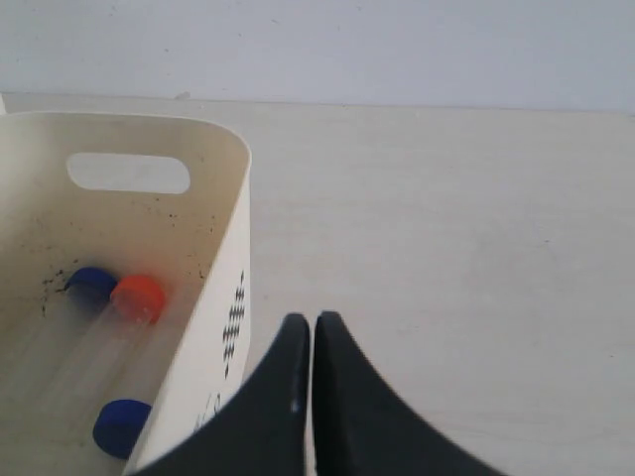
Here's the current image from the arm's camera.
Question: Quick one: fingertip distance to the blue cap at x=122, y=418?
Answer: 18.8 cm

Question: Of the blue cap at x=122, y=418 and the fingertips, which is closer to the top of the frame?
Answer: the fingertips

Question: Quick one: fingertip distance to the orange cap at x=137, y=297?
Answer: 24.9 cm

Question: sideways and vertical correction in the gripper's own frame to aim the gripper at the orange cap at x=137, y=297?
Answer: left 11.9 cm; down 9.7 cm

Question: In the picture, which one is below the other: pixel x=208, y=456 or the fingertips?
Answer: pixel x=208, y=456

